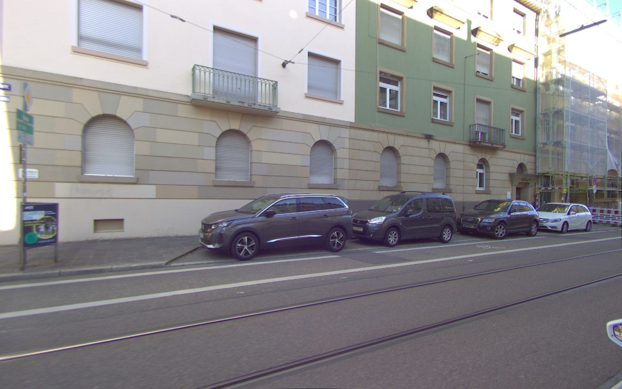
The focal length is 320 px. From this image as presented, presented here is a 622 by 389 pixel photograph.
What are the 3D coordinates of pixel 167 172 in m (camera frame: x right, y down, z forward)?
(-4.90, -0.78, 10.73)

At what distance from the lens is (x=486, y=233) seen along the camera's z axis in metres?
14.5

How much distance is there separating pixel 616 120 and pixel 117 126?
36.6 metres

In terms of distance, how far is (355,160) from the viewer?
14791 millimetres

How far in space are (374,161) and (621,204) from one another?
2011 centimetres

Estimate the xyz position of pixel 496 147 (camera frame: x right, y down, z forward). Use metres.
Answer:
(11.70, -3.05, 20.36)

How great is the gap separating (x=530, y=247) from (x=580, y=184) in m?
23.1

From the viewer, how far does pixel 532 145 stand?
2290cm

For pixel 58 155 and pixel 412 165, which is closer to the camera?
pixel 58 155

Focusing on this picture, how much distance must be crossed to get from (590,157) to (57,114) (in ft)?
103

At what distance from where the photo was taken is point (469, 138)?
750 inches

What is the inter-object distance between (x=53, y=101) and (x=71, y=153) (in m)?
1.46

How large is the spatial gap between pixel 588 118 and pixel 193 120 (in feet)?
90.5

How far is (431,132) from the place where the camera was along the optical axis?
17419mm

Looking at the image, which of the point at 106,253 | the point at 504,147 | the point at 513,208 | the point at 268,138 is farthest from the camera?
the point at 504,147

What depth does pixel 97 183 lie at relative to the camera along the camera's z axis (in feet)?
32.0

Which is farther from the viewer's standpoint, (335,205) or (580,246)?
(580,246)

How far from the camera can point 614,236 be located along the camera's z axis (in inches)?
531

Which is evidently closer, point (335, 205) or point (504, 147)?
point (335, 205)

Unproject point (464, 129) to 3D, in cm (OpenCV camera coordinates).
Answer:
(899, -384, 1897)

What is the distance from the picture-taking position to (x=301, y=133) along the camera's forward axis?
43.7 ft

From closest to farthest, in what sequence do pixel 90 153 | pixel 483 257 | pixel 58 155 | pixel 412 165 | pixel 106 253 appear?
pixel 106 253 → pixel 483 257 → pixel 58 155 → pixel 90 153 → pixel 412 165

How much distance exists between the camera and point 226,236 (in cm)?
792
